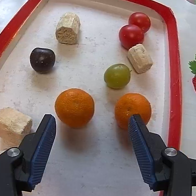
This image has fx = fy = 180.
Prompt: I need to know which is nearer the camera, the dark plum near (x=42, y=60) or the red-rimmed tray near (x=174, y=57).
Response: The dark plum

Prompt: Is the green fruit near (x=117, y=76) more than 1.7 centimetres wide, edge to edge? Yes or no?
Response: Yes

Prompt: At what distance from the camera does the green fruit near (x=117, y=76) appear?
Response: 17 centimetres

Prompt: Hey, how wide's the dark plum near (x=42, y=60)?
Response: 3 centimetres

